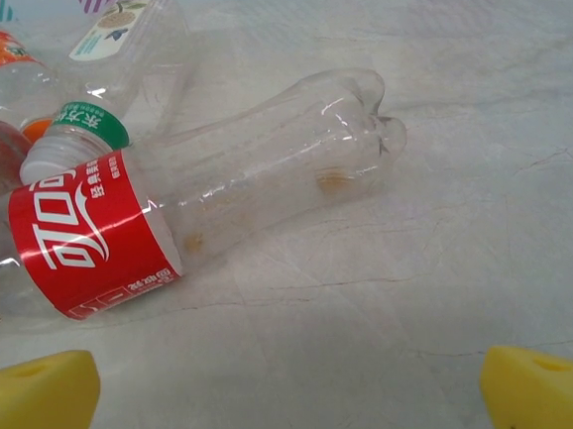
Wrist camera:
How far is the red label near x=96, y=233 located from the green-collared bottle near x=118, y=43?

141mm or so.

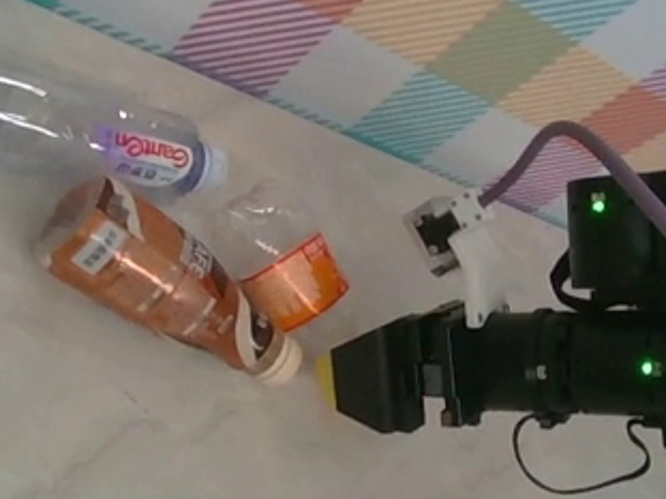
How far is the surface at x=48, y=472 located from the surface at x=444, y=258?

238mm or so.

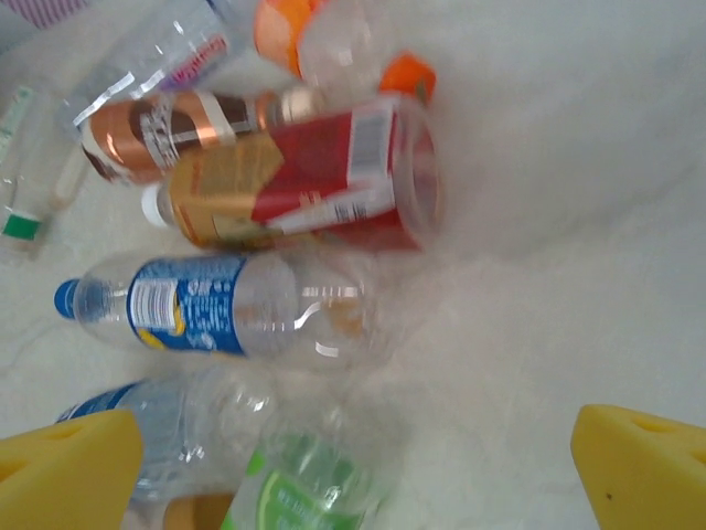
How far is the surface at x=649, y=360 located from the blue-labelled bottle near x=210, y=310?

197mm or so.

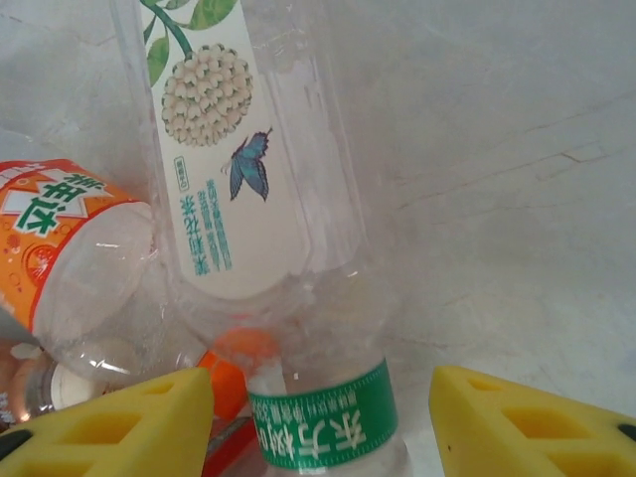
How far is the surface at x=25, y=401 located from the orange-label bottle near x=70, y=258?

72mm or so.

